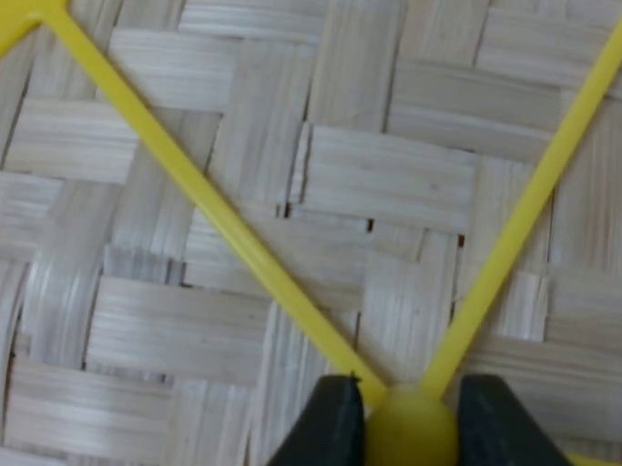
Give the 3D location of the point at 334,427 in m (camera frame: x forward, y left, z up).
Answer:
(0.099, -0.003, -0.023)

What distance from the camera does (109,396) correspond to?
11.4 cm

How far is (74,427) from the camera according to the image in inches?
4.48

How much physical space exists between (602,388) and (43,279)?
8.0cm

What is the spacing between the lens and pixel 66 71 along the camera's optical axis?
138mm

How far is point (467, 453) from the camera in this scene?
10.3 centimetres

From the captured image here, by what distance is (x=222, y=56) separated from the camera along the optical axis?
0.441 ft

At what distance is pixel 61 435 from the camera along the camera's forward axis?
0.374ft

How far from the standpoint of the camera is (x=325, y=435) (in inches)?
3.83

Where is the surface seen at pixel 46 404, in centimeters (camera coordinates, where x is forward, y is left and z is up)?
(11.4, 3.5, -2.3)

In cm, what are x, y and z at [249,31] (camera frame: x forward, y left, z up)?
(13.6, 1.0, 3.3)

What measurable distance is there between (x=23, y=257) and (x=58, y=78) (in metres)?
0.034

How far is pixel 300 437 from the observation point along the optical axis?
97 mm

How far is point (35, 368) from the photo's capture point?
11.5 centimetres
